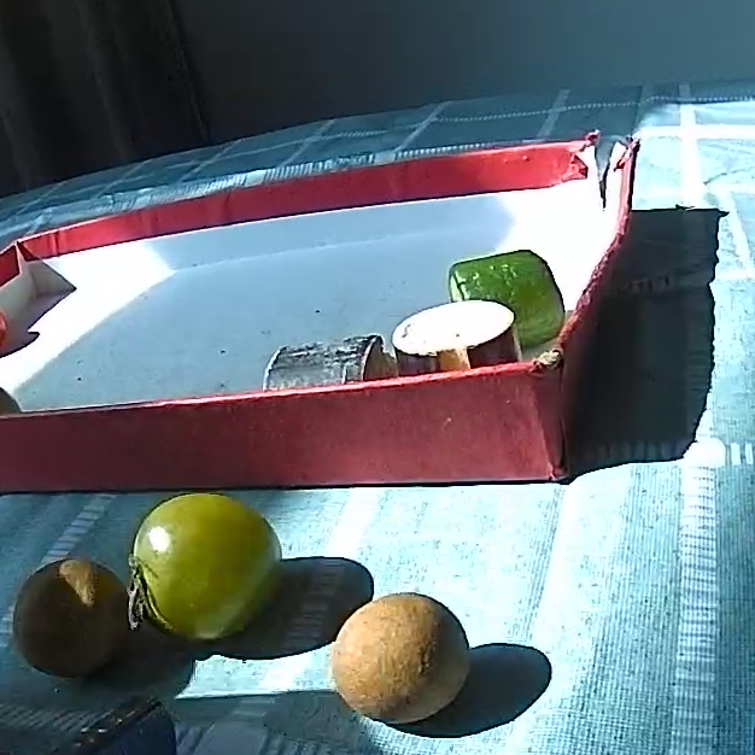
Q1. Locate the green tomato located at 204,552 first; is the brown round fruit located at 398,662 on its left or right side in the image?
A1. Right

Q2. The brown round fruit located at 398,662 wider than 6 cm? Yes or no?
A2. No

Q3. If someone dragged the green tomato located at 204,552 to the red shallow box located at 150,319, would that drag bring the object closer to the camera or farther from it?
A3. Farther

Q4. Hey, the place where the brown round fruit located at 398,662 is: how would the red shallow box located at 150,319 have to move to get there, in the camera's left/right, up/down and forward/back?
A4. Right: 13.0 cm, down: 10.9 cm, back: 22.0 cm

Q5. Image question: is the red shallow box located at 150,319 up or down from the green tomato located at 204,552?
A5. Up

